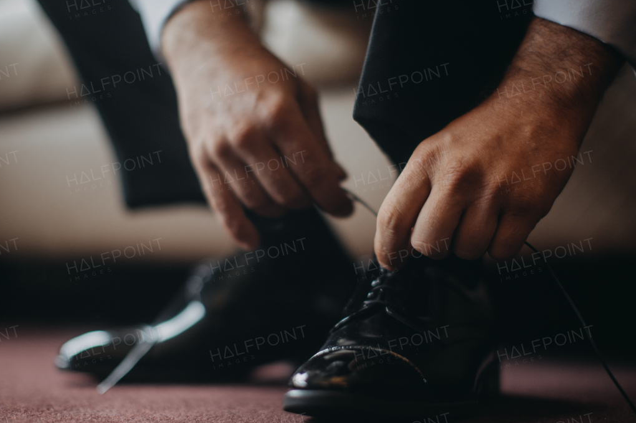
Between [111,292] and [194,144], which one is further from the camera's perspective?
[111,292]

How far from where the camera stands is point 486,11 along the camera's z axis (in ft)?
1.14

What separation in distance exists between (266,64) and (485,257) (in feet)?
1.24

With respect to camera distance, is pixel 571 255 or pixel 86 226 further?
pixel 86 226

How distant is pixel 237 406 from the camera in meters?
0.38

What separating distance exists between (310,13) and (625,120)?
48 cm

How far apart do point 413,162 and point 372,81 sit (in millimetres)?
79

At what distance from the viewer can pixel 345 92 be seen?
698mm

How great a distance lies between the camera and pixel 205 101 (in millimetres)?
415

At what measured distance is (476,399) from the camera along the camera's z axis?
1.12 feet

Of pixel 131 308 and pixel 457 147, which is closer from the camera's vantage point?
pixel 457 147

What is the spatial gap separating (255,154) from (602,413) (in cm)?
34

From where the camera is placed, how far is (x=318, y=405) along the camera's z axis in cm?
30

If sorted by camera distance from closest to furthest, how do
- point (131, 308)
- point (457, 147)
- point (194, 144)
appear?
point (457, 147)
point (194, 144)
point (131, 308)

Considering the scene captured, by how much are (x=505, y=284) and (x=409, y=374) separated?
0.35 metres

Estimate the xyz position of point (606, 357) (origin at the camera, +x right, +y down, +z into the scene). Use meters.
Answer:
(0.38, 0.19, 0.54)

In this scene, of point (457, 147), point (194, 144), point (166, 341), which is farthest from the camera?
point (166, 341)

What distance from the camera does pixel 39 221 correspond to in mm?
977

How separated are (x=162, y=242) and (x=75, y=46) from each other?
372 millimetres

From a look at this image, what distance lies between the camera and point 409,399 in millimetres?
306

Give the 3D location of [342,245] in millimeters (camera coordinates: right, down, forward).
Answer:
(36, 50, 636)

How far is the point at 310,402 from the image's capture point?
30cm

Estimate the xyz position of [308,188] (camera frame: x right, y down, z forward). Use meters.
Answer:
(-0.01, -0.02, 0.40)
